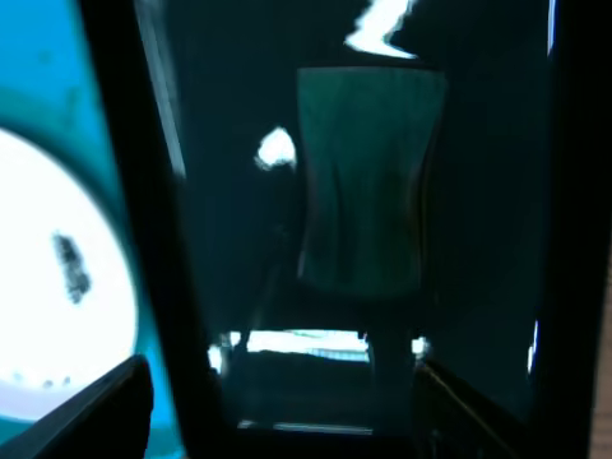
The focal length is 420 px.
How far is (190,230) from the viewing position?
0.213 metres

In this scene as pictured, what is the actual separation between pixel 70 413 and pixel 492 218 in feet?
0.592

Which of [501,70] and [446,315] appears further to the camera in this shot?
[446,315]

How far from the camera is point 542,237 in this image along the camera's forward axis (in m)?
0.191

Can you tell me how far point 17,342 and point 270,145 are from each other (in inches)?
8.39

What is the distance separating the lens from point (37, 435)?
0.058 meters

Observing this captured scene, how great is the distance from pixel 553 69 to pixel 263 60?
0.119m

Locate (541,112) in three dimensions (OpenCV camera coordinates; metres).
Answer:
(0.097, -0.048, 0.176)

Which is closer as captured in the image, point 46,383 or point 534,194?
point 534,194

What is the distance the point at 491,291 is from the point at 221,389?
0.159 metres

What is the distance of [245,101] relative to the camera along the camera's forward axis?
19.0 cm

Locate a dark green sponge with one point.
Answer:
(371, 180)

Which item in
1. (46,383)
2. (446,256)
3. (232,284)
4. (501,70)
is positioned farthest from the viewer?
(46,383)

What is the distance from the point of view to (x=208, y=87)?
190mm

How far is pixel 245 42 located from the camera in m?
0.182

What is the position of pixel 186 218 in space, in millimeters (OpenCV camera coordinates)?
(-62, -6, 211)

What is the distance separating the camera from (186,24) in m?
0.183

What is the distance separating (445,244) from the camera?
0.199m
